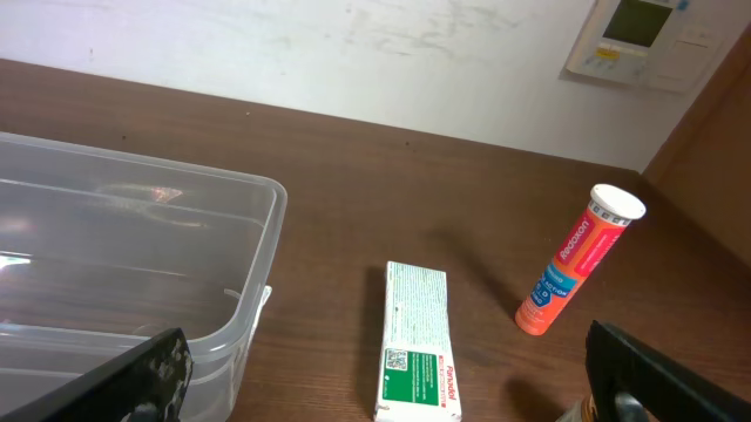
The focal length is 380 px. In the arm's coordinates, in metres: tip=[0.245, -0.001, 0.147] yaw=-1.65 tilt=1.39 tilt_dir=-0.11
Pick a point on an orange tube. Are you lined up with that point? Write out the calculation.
Orange tube: at (616, 209)
Going straight down, the gripper lands: below the image
Offset right in the image ≈ 0.163 m
Offset up in the image ≈ 0.142 m
Image right, in the arm's axes = (cos(yaw), sin(yaw)) = (cos(-1.65), sin(-1.65)) = (-0.079, -0.997)
Image up, in the arm's axes = (-sin(yaw), cos(yaw)) = (0.997, -0.079)
Move = offset right × image right + offset up × image up = 0.163 × (-0.079, -0.997) + 0.142 × (0.997, -0.079) = (0.129, -0.174) m
Goal = tip + move = (0.245, -0.001) + (0.129, -0.174) = (0.374, -0.175) m
Length of the move = √(0.129² + (-0.174)²) = 0.217 m
Lined up (within 0.02 m)? 0.217 ≥ 0.02, so no
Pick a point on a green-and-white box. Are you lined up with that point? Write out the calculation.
Green-and-white box: at (418, 388)
Going straight down, the gripper lands: below the image
Offset right in the image ≈ 0.055 m
Offset up in the image ≈ 0.069 m
Image right, in the arm's axes = (cos(yaw), sin(yaw)) = (cos(-1.65), sin(-1.65)) = (-0.079, -0.997)
Image up, in the arm's axes = (-sin(yaw), cos(yaw)) = (0.997, -0.079)
Move = offset right × image right + offset up × image up = 0.055 × (-0.079, -0.997) + 0.069 × (0.997, -0.079) = (0.064, -0.060) m
Goal = tip + move = (0.245, -0.001) + (0.064, -0.060) = (0.309, -0.061) m
Length of the move = √(0.064² + (-0.060)²) = 0.088 m
Lined up (within 0.02 m)? 0.088 ≥ 0.02, so no
